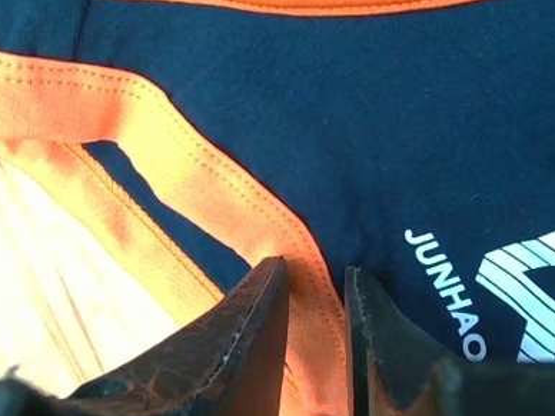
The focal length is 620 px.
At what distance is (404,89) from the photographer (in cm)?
12.7

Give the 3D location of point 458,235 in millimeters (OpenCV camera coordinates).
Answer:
(40, 6, 131)

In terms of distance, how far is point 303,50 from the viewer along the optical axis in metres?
0.131

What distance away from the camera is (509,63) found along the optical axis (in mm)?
118

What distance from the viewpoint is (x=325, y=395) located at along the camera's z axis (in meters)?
0.158

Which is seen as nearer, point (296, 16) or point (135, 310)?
point (296, 16)

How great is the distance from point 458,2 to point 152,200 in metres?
0.086

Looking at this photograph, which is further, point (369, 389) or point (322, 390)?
point (322, 390)

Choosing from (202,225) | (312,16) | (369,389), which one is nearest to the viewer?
(369,389)

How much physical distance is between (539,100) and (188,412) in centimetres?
9.3

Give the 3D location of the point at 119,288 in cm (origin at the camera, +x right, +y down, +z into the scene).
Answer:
(-4.2, 2.2, 17.2)

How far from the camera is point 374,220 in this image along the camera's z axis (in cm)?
13.7

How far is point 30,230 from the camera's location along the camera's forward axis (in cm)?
17.4

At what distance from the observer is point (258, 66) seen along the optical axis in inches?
5.31

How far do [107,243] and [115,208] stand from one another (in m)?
0.010

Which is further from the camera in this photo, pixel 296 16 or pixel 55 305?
pixel 55 305

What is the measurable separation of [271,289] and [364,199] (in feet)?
0.096

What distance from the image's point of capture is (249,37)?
5.26 inches

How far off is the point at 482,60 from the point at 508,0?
1.2 cm

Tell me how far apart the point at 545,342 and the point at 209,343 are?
0.257ft

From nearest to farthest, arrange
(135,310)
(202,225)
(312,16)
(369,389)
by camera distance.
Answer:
(369,389) → (312,16) → (202,225) → (135,310)

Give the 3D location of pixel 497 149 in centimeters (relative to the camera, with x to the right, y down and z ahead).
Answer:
(4.6, -1.2, 12.4)

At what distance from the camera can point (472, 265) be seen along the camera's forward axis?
13.2 centimetres
